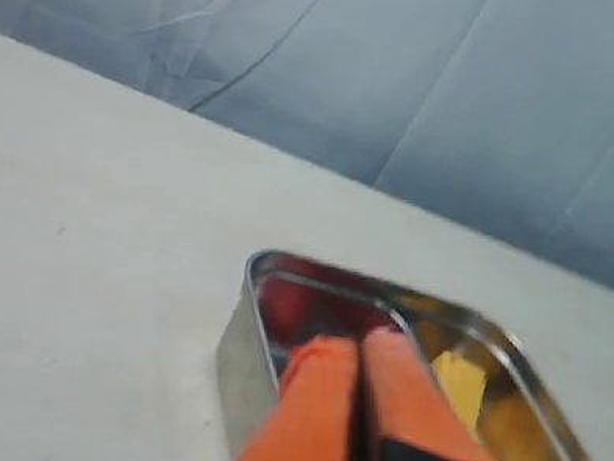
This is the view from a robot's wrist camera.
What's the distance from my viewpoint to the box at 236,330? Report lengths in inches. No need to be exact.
About 17 inches.
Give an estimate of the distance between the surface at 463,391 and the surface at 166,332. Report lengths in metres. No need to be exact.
About 0.19 metres.
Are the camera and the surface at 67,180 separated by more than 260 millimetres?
Yes.
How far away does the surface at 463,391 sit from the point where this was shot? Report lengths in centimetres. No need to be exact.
About 50 centimetres.
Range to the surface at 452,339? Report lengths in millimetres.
About 541 millimetres.
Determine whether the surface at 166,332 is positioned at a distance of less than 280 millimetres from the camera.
No.
